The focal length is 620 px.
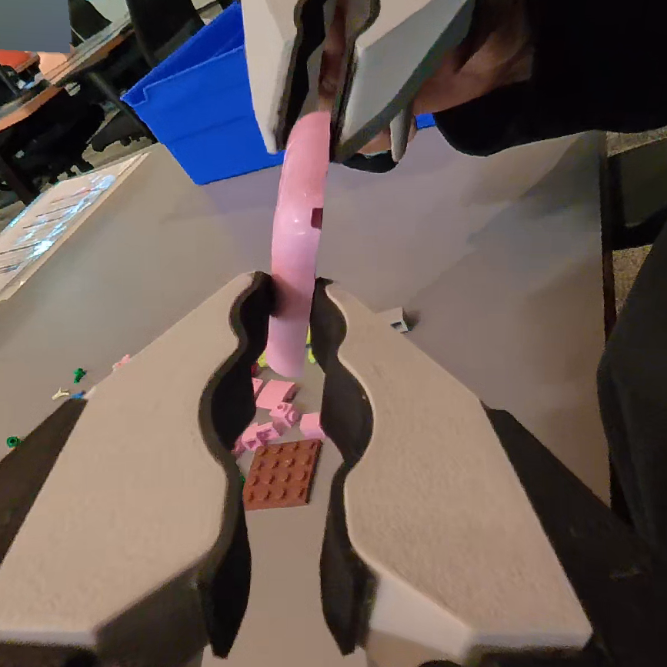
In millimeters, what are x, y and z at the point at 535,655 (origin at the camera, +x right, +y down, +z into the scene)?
(20, 33, 64)

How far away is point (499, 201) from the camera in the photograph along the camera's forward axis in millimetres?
352

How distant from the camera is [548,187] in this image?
34.2 cm

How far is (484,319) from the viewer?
0.28 metres

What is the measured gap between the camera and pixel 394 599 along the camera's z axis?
6.8 cm

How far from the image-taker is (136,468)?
0.268 ft

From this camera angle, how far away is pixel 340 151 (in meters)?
0.15

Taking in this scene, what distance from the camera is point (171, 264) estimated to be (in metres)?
0.49

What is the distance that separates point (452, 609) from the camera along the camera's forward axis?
67 mm

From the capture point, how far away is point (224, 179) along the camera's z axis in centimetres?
57.9

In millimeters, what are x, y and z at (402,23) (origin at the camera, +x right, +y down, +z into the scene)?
(16, -76, 154)

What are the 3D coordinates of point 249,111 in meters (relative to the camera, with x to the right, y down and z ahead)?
(-0.072, -0.181, 0.505)
